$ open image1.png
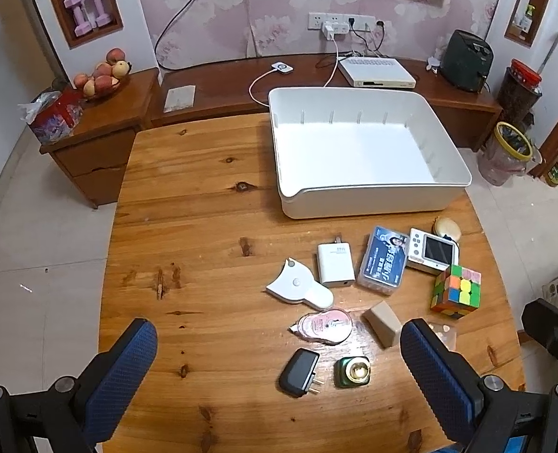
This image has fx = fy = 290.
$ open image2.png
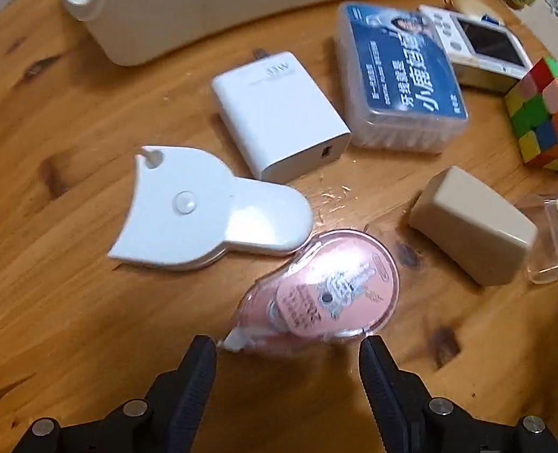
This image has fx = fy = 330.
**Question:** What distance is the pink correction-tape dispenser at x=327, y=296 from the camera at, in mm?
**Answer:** 125

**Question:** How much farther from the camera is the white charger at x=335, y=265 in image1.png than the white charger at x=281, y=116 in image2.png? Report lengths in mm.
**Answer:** 240

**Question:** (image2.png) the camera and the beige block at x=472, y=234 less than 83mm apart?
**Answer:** No.

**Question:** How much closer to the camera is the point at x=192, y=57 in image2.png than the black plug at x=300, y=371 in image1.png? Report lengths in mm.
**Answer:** 132

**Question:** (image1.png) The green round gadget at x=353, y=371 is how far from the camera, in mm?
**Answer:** 294

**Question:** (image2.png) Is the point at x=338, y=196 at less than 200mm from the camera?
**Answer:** Yes.

